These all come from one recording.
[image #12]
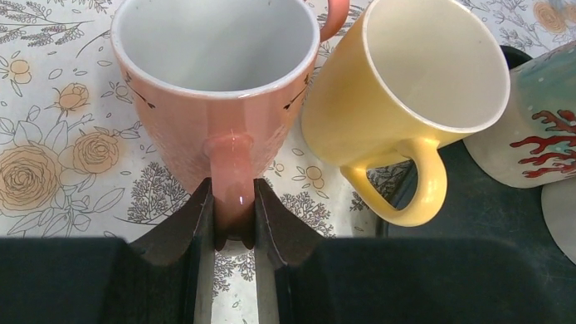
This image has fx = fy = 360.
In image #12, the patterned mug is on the right.
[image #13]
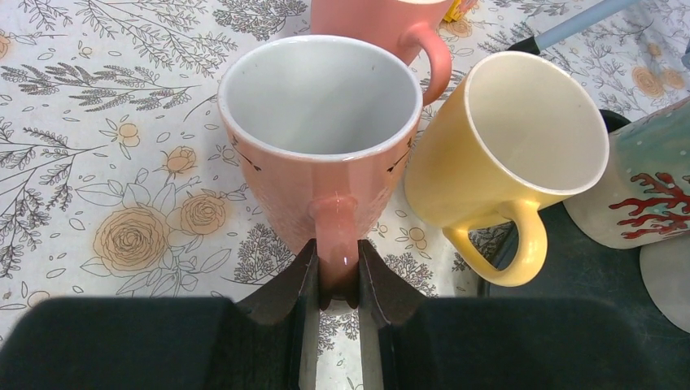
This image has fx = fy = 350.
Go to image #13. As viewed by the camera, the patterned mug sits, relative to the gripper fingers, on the right.
